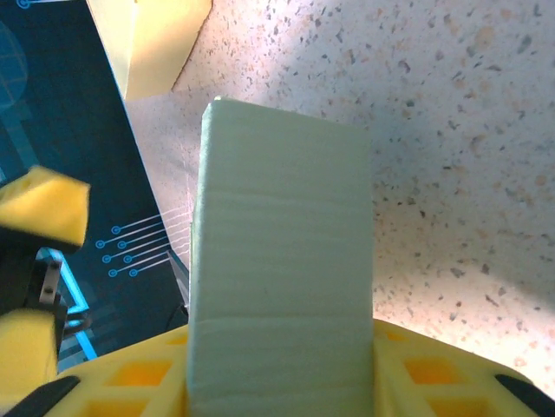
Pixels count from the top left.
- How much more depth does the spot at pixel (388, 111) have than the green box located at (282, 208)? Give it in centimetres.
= 4
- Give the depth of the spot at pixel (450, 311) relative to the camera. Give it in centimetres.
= 11
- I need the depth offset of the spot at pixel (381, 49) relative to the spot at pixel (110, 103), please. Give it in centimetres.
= -56
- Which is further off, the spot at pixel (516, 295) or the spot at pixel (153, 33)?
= spot at pixel (153, 33)
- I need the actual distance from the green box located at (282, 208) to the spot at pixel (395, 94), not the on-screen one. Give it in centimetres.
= 6
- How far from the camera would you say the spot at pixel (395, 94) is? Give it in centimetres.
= 10
